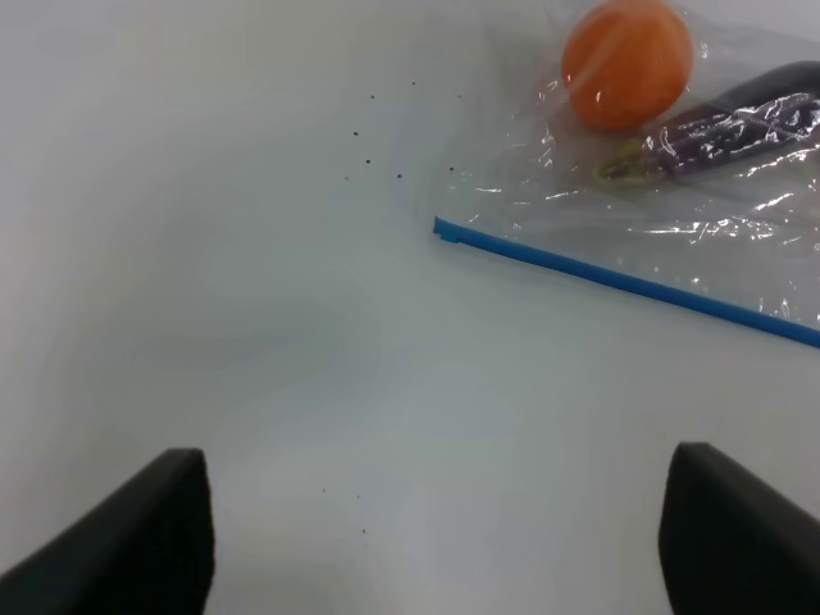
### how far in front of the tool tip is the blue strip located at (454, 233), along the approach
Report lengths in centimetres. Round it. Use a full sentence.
Counting only the direction the gripper points, the blue strip located at (454, 233) is ahead of the jaw tips by 29 cm.

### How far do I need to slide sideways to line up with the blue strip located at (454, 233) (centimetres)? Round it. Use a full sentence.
I need to move sideways to line up with the blue strip located at (454, 233), and the move is 2 cm right.

